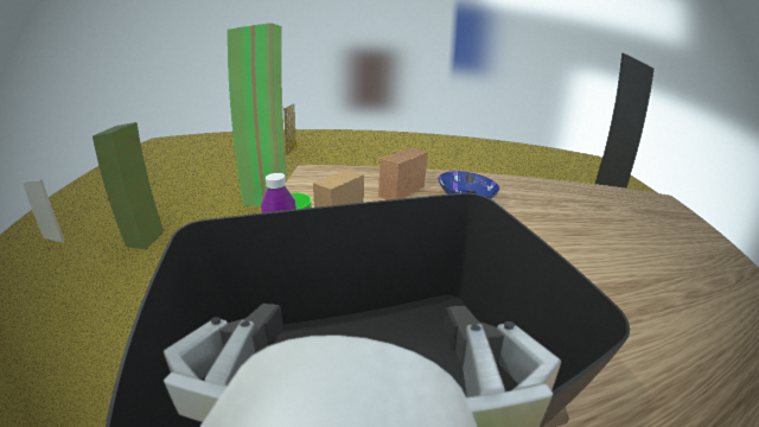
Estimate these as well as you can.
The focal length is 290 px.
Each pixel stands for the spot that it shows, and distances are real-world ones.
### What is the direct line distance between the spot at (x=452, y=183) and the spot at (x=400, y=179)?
Roughly 174 millimetres

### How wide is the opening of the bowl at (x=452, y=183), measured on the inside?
Roughly 156 millimetres

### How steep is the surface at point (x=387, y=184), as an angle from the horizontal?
Roughly 90 degrees

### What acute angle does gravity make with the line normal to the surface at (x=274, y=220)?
Roughly 89 degrees

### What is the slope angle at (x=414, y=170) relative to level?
Roughly 90 degrees

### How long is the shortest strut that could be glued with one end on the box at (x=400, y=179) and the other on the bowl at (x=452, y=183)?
Roughly 41 millimetres

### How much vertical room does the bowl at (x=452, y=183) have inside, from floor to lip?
Roughly 40 millimetres

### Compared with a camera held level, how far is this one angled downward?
Roughly 29 degrees

